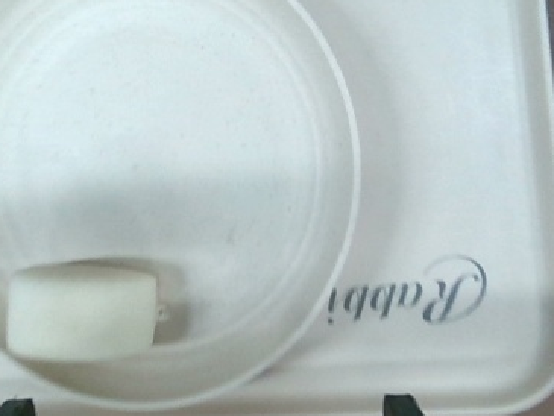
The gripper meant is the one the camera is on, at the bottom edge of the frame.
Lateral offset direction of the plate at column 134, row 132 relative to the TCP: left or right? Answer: Left
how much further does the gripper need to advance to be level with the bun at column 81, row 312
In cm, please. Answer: 8.6 cm
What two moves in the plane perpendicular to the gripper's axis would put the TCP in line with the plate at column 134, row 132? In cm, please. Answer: Left by 4.0 cm, up by 7.5 cm
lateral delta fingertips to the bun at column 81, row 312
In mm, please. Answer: Left by 60 mm
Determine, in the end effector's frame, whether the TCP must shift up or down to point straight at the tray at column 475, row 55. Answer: Up
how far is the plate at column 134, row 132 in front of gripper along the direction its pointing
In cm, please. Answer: 10.9 cm
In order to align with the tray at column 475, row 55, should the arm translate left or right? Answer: Right
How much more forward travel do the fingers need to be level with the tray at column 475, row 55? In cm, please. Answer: 7.9 cm
